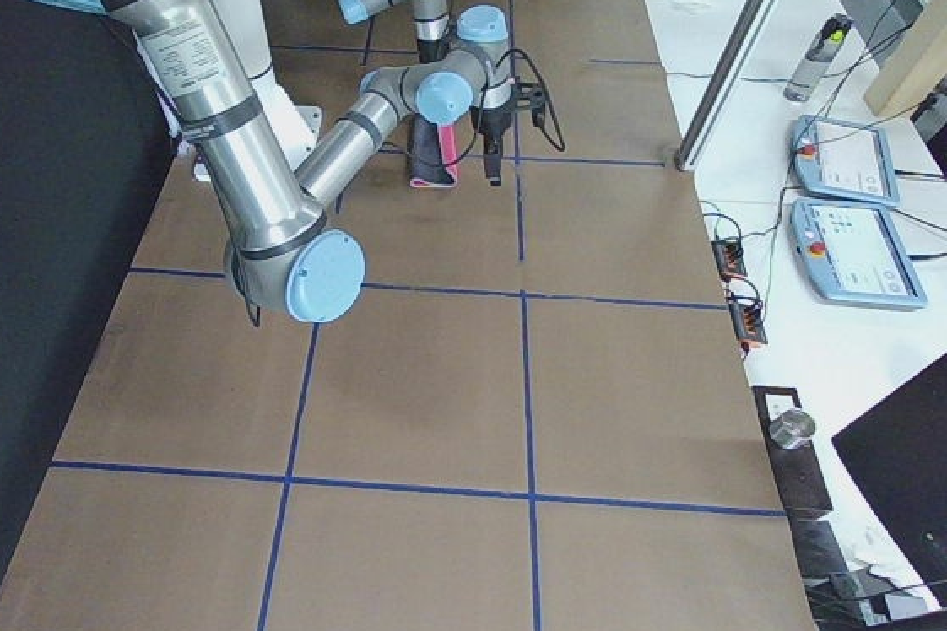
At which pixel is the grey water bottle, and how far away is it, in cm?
(826, 44), 165.0 cm
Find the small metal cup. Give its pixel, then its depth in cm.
(787, 429), 108.3 cm
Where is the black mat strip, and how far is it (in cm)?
(804, 490), 105.2 cm
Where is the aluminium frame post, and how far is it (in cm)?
(745, 59), 118.4 cm
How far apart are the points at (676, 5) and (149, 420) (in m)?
2.02
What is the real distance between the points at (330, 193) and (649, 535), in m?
0.72
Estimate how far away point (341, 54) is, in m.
1.70
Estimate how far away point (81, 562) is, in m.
0.95
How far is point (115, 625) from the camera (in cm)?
90.2
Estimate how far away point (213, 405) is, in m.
1.10
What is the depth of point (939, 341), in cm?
131.3
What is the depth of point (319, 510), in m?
1.00
